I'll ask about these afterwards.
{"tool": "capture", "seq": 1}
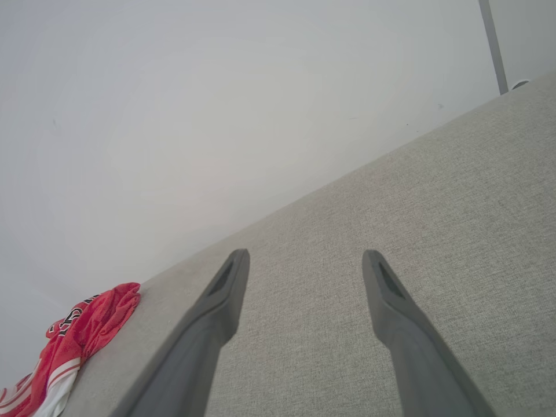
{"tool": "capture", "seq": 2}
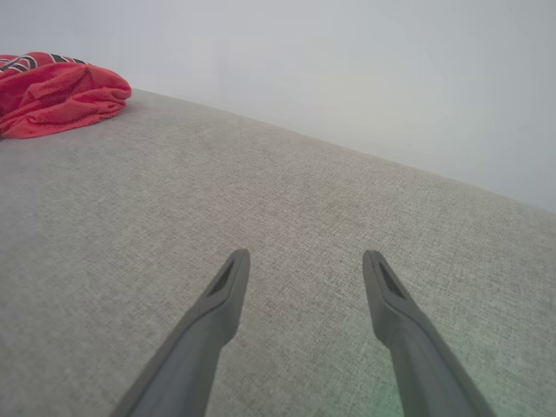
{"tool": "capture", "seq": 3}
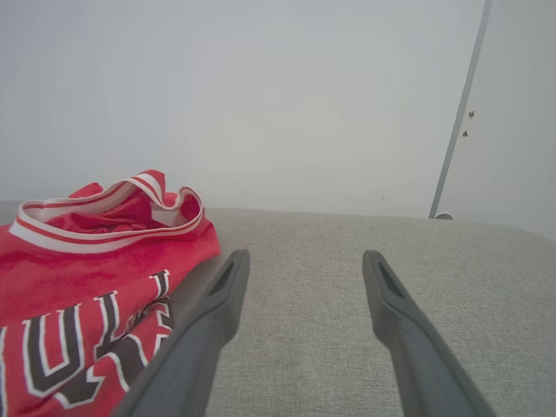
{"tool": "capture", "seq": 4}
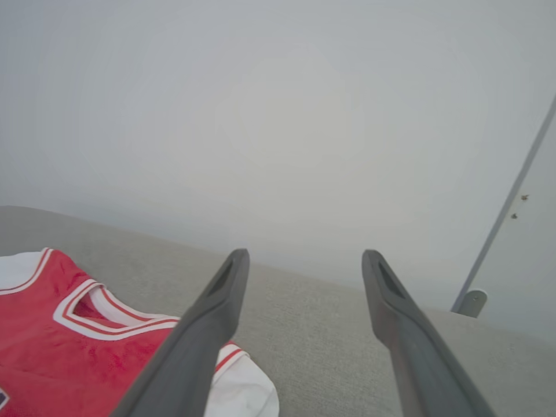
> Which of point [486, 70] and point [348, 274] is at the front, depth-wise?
point [486, 70]
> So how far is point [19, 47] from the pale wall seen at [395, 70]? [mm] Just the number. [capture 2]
902
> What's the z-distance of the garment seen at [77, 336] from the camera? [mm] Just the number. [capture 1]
461
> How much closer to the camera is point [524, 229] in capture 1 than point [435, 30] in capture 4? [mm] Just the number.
197
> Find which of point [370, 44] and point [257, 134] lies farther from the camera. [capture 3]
point [257, 134]
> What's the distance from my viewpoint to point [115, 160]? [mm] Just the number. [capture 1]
653
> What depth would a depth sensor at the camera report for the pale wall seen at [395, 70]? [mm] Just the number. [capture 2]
357
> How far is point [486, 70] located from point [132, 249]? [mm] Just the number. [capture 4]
588
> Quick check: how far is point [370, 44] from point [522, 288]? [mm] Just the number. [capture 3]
412
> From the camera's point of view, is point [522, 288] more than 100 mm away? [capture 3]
Yes.
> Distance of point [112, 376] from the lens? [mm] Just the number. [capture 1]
365
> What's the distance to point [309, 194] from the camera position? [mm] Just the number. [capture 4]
534
